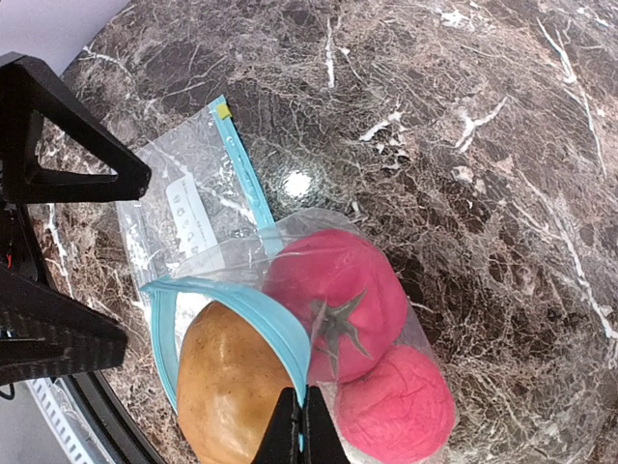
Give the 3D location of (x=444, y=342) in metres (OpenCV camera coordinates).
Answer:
(0.095, 0.072, 0.195)

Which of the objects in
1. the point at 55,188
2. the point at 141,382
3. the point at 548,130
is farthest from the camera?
the point at 141,382

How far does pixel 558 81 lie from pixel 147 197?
377mm

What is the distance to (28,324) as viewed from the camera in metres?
0.053

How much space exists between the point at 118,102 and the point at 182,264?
0.206 meters

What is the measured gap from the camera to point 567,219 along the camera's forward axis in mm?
188

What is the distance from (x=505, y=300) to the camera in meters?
0.190

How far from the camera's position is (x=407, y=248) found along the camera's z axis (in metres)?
0.213

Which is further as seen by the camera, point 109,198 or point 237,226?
point 237,226

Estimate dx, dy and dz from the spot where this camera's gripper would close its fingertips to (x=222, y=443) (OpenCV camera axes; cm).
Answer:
(-2.7, 2.0, 0.2)

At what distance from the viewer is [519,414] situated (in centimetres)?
17.0

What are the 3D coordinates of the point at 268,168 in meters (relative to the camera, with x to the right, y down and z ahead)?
(-0.024, -0.048, 0.247)

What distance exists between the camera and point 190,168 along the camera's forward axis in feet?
0.861

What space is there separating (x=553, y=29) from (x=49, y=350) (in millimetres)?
414

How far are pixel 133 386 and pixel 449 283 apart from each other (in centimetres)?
26.1

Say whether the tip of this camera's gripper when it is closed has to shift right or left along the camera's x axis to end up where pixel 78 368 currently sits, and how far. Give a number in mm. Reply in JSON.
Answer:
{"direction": "left", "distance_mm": 58}

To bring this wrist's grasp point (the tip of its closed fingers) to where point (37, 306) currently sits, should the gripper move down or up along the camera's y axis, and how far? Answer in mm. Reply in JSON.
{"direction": "up", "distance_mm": 36}

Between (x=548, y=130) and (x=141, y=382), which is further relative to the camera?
(x=141, y=382)

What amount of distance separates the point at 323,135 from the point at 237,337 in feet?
0.585

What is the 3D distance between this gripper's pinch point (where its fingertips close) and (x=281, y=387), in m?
0.008

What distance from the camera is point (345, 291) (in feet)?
0.469

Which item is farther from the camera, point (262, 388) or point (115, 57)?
point (115, 57)

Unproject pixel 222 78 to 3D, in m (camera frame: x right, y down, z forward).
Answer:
(-0.071, -0.141, 0.276)

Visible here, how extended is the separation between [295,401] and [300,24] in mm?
307

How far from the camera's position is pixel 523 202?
0.199 m

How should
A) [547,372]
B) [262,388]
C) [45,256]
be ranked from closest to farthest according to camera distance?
[262,388] → [547,372] → [45,256]

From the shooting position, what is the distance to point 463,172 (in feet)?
0.699
